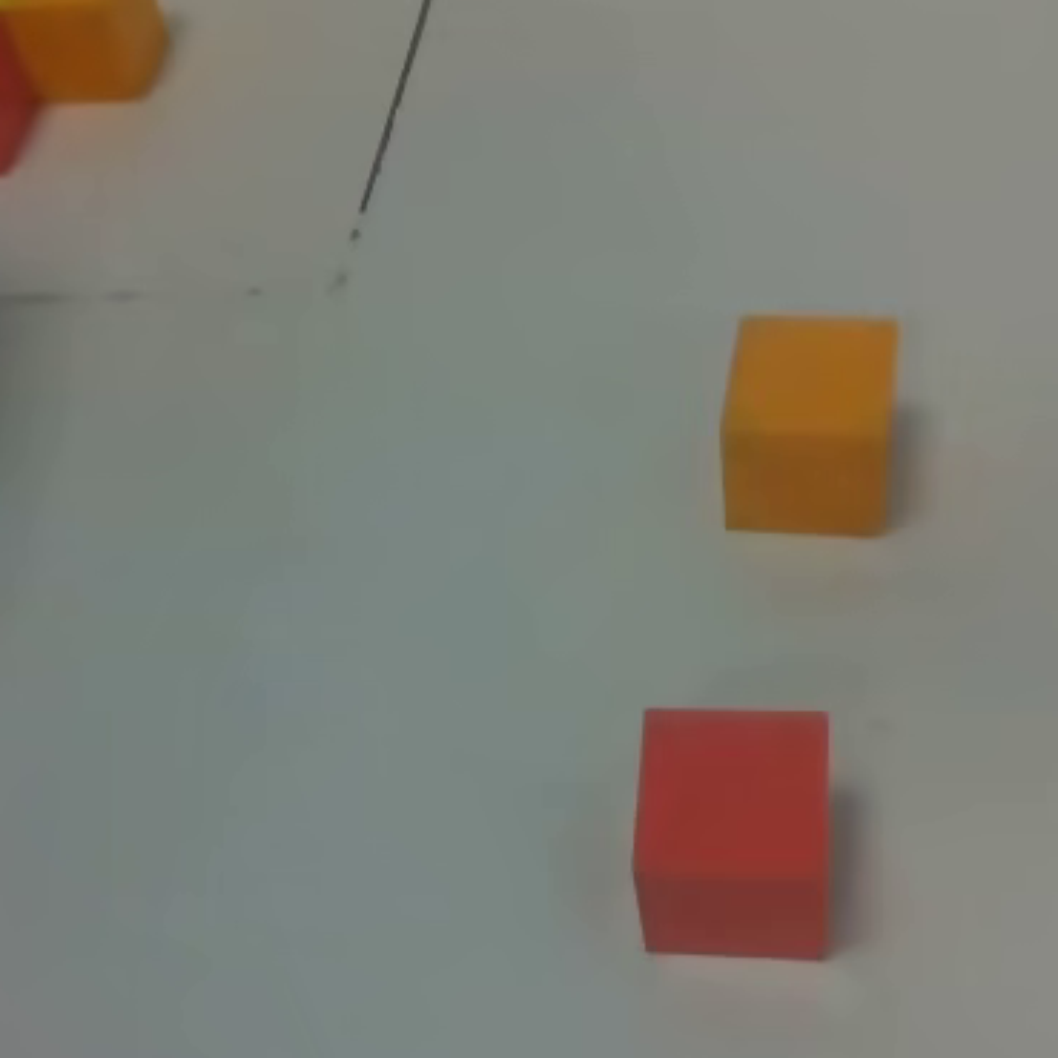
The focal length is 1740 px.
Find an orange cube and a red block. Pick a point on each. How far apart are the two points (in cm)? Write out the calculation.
Orange cube: at (809, 399), depth ≈ 43.4 cm
Red block: at (732, 815), depth ≈ 36.7 cm
Offset in the image plane ≈ 10.2 cm
Depth offset = 43.4 - 36.7 = 6.7 cm
Total distance = sqrt(offset in the image plane^2 + depth offset^2) = sqrt(10.2^2 + 6.7^2) = 12.2 cm
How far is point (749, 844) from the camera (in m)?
0.363
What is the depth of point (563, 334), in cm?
52.0
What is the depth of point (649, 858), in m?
0.365
